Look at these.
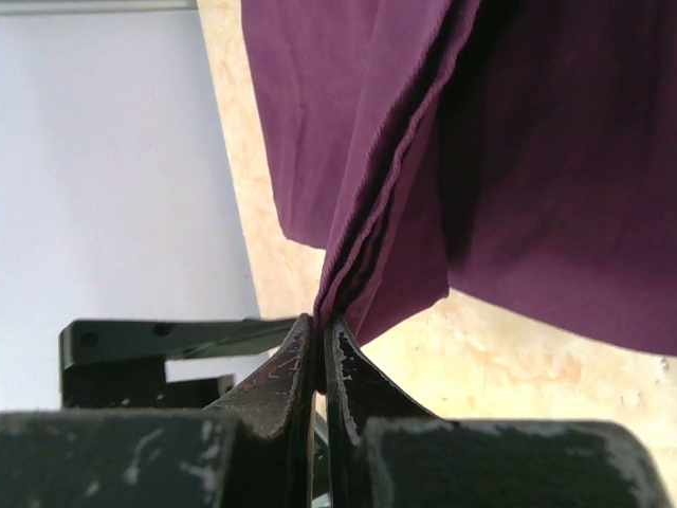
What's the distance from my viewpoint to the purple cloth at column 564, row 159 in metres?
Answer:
That's 0.185 meters.
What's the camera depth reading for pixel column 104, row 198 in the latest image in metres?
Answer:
The camera is 0.789 meters from pixel column 104, row 198 in the latest image.
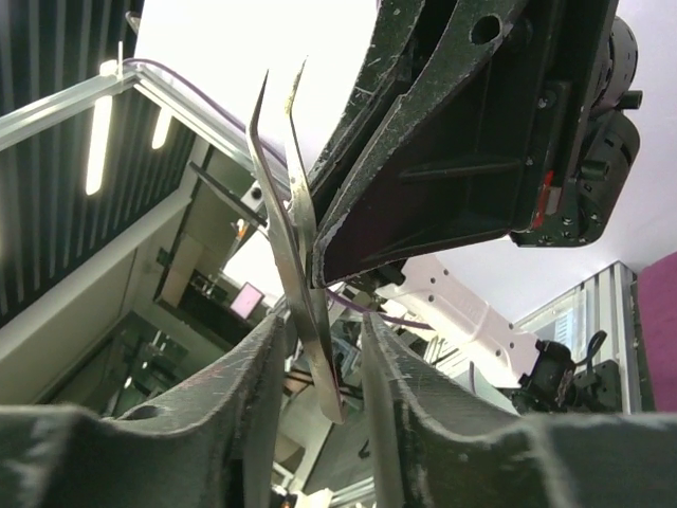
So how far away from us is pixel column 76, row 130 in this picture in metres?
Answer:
Roughly 3.528 meters from the viewpoint.
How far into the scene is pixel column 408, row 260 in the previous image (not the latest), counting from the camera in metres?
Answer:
0.183 meters.
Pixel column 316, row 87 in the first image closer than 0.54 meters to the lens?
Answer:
Yes
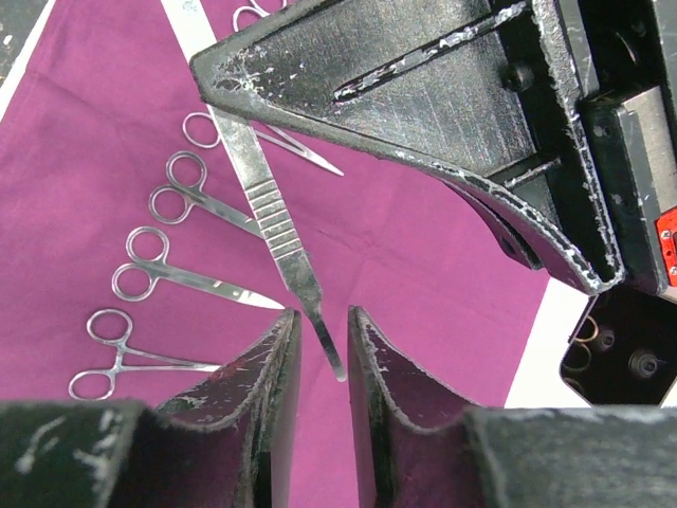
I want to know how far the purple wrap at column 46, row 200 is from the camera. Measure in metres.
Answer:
Roughly 0.276 meters.
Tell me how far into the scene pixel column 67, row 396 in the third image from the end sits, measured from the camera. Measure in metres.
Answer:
It's roughly 0.212 meters from the lens.
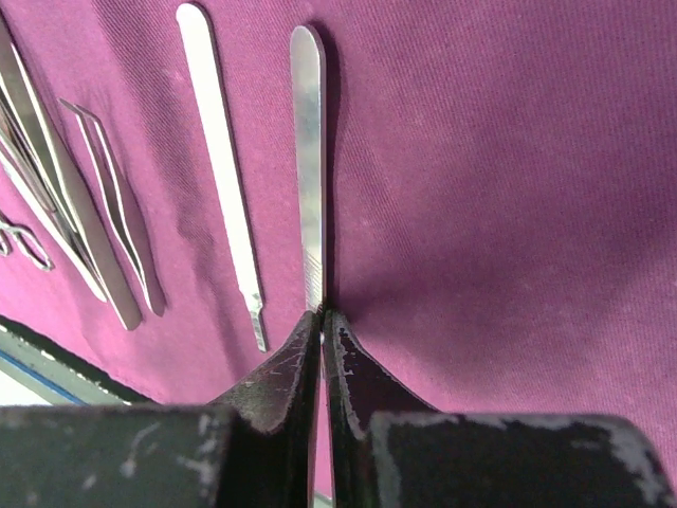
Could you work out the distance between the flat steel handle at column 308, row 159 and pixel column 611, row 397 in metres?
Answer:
They're about 0.093 meters apart.
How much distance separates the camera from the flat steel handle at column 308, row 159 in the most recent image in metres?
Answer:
Looks like 0.110 meters.
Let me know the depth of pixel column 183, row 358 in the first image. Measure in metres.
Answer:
That's 0.236 meters.
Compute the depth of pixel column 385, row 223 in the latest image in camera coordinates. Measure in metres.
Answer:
Somewhere near 0.113 meters.
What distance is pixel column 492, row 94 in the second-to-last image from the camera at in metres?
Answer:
Its depth is about 0.116 meters.
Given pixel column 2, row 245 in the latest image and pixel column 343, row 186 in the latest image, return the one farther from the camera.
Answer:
Pixel column 2, row 245 in the latest image, I'd say.
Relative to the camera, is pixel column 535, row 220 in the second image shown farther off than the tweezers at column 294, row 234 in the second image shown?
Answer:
Yes
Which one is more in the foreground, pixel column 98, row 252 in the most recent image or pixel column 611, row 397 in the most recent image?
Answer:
Pixel column 611, row 397 in the most recent image is closest.
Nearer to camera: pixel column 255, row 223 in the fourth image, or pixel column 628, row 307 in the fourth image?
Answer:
Going with pixel column 628, row 307 in the fourth image.
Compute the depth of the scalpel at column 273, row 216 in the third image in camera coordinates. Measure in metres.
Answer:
Approximately 0.134 meters.
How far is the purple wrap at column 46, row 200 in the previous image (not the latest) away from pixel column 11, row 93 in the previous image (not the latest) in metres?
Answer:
The distance is about 0.063 meters.
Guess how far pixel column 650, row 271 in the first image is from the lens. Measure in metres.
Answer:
0.157 meters or so.
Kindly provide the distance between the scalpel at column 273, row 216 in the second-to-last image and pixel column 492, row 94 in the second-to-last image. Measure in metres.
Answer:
Just about 0.068 meters.
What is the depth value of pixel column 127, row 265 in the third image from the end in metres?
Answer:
About 4.855 meters.
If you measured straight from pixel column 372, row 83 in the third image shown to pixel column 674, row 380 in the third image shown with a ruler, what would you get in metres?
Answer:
I'd say 0.118 meters.
